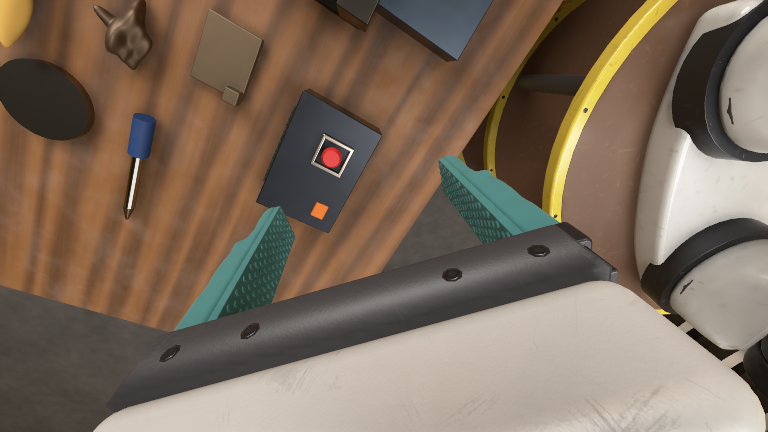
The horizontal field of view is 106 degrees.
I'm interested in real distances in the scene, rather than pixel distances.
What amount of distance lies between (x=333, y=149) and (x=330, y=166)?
0.024m

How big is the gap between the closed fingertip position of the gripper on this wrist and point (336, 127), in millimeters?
250

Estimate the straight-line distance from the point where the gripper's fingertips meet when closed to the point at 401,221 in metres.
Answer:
0.356

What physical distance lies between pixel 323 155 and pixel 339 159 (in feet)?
0.073

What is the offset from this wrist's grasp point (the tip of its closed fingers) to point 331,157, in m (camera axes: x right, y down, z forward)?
(-0.059, -0.070, 0.215)

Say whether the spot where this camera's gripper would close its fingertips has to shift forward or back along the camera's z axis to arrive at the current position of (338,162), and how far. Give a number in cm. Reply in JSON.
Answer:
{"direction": "forward", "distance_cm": 21.8}

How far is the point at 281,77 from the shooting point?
1.372 ft

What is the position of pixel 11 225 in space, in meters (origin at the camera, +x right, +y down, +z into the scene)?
(-0.610, 0.016, 0.477)

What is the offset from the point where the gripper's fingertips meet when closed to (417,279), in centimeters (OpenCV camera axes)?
(2.1, 2.6, -11.5)

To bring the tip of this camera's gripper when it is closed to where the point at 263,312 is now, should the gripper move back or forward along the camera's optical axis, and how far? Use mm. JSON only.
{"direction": "back", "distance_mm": 110}

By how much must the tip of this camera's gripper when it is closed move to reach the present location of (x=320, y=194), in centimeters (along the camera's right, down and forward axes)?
(-8.4, -2.2, 25.8)

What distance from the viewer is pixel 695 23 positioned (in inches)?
12.88

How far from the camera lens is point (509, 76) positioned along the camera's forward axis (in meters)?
0.444

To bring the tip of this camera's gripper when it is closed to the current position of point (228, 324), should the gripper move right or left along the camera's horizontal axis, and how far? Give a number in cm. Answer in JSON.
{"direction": "left", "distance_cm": 2.7}

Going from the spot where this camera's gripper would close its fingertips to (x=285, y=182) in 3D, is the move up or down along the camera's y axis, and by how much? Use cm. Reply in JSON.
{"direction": "up", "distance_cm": 3.9}

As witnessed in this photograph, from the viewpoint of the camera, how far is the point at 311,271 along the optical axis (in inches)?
22.39

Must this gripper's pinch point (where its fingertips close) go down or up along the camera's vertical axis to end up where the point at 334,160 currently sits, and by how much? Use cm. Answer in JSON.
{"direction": "up", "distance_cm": 6.6}

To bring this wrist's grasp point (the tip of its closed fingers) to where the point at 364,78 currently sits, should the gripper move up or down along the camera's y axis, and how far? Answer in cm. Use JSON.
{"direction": "up", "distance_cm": 19.2}

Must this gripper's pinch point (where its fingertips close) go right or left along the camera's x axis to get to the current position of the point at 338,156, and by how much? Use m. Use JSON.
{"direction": "left", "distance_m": 0.050}

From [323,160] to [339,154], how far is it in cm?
2.3
